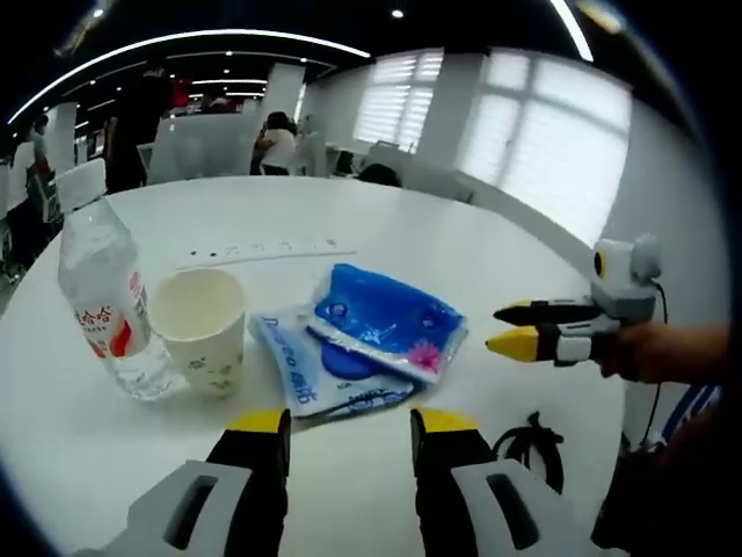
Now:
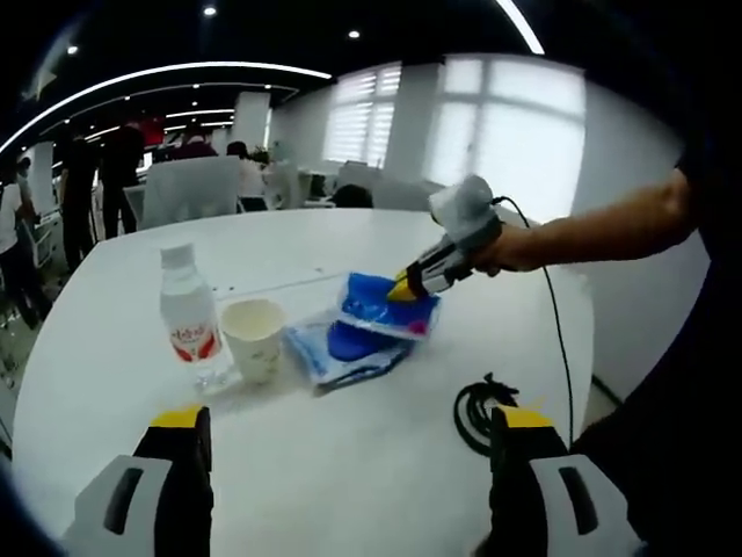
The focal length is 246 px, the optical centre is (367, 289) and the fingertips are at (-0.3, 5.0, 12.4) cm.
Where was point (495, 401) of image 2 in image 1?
[536, 450]
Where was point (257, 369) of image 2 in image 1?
[202, 381]
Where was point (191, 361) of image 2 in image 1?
[106, 358]
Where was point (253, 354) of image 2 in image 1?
[191, 360]
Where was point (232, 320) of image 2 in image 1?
[161, 304]
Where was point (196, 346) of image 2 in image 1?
[105, 338]
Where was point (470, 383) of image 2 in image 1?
[515, 425]
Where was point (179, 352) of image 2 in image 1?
[89, 343]
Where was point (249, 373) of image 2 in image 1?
[196, 382]
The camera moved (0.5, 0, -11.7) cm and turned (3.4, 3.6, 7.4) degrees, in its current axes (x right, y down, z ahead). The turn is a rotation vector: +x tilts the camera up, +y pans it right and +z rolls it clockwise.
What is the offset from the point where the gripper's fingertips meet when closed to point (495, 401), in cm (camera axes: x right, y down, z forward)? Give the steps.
Match in image 1: (536, 450)
Lens distortion: too large to triangulate
Estimated depth ≈ 26.7 cm
Right of the camera ≈ 16.9 cm
Down from the camera ≈ 14.8 cm
From the fingertips = (right, down, depth) − fingertips = (16.9, 14.8, 26.7) − (-0.3, 5.0, 12.4) = (17.2, 9.8, 14.3) cm
Is that point where the fingertips would close? no
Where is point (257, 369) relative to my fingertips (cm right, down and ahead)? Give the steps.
Match in image 1: (202, 381)
Lens distortion: too large to triangulate
Estimated depth ≈ 25.1 cm
Right of the camera ≈ -12.5 cm
Down from the camera ≈ 9.2 cm
From the fingertips = (right, down, depth) − fingertips = (-12.5, 9.2, 25.1) − (-0.3, 5.0, 12.4) = (-12.2, 4.2, 12.7) cm
Is that point where the fingertips would close? no
